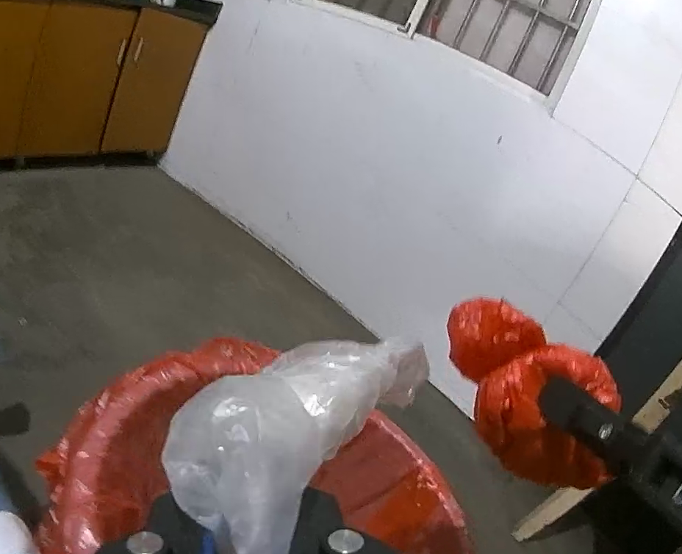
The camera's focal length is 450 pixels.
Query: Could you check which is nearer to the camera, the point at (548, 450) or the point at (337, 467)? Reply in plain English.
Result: Looking at the point at (548, 450) and the point at (337, 467), what sits nearer the lens is the point at (548, 450).
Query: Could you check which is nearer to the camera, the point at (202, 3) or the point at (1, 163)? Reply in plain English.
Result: Looking at the point at (202, 3) and the point at (1, 163), what sits nearer the lens is the point at (1, 163).
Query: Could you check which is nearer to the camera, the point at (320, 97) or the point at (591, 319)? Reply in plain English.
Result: Looking at the point at (320, 97) and the point at (591, 319), what sits nearer the lens is the point at (591, 319).
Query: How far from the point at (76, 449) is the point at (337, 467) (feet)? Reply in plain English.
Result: The point at (337, 467) and the point at (76, 449) sit about 0.8 ft from each other.
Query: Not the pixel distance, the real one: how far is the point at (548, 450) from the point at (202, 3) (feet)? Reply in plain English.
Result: The vector from the point at (548, 450) to the point at (202, 3) has a length of 7.1 ft.
